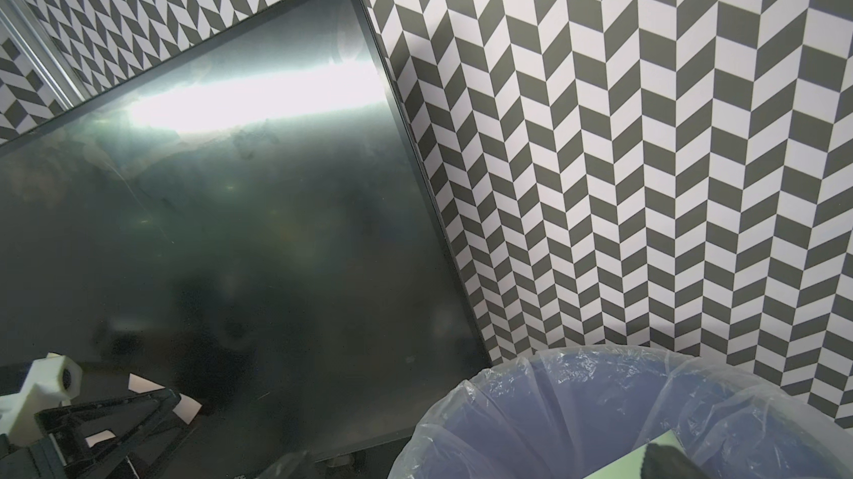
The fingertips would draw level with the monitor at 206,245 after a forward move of 195 mm.
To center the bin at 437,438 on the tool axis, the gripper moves 14 mm left and 120 mm down.
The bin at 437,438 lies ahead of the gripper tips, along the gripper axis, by 101 mm.
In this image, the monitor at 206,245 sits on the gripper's left.
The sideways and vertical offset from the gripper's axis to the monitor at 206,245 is 208 mm left and 24 mm down.
